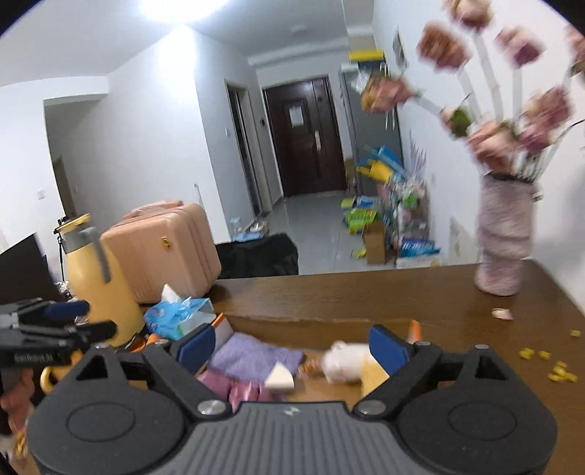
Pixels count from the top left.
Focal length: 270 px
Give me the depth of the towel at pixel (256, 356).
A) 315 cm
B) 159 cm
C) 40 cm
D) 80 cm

C

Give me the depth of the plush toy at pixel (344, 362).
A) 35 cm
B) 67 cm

A

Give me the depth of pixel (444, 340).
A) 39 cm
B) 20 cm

A

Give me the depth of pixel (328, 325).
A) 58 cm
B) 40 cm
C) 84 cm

B

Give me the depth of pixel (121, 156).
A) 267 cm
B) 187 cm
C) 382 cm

A

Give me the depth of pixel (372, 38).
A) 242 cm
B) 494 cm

A

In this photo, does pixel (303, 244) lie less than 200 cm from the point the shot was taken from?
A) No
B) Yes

A

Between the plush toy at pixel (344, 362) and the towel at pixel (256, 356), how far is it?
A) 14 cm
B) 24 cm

A

